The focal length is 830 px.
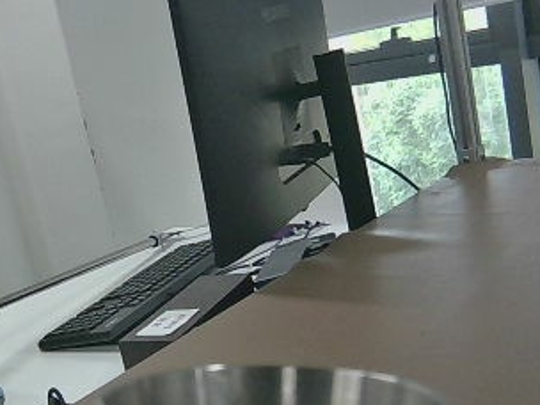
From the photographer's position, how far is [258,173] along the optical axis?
3.398 ft

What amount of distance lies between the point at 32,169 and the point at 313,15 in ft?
4.766

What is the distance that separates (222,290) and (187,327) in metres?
0.130

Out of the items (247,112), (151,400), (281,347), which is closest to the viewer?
(151,400)

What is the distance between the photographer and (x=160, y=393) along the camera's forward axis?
252mm

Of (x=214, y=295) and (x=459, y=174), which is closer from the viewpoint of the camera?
(x=214, y=295)

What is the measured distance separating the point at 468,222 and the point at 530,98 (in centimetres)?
181.2

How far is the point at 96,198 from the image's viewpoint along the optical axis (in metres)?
2.437

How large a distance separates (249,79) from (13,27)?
159.0 cm

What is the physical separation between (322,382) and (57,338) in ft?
3.117

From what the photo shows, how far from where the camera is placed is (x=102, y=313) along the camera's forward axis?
4.013 feet

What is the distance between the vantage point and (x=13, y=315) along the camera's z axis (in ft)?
4.578

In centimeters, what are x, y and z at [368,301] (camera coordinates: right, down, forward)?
(9.9, 9.9, 84.0)

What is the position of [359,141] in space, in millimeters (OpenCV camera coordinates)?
(120, -82, 1137)

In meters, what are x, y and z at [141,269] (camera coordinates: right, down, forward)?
(-0.235, 0.121, 1.490)

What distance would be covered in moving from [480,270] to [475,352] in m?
0.203

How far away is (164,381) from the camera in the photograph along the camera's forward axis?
0.254 meters

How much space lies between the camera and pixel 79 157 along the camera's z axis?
2.421m

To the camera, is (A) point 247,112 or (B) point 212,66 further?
(A) point 247,112

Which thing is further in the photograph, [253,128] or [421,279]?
[253,128]

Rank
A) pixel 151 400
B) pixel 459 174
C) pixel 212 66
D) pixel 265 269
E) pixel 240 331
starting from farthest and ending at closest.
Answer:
pixel 459 174 → pixel 265 269 → pixel 212 66 → pixel 240 331 → pixel 151 400

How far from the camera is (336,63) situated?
3.643ft

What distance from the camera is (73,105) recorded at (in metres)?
2.379
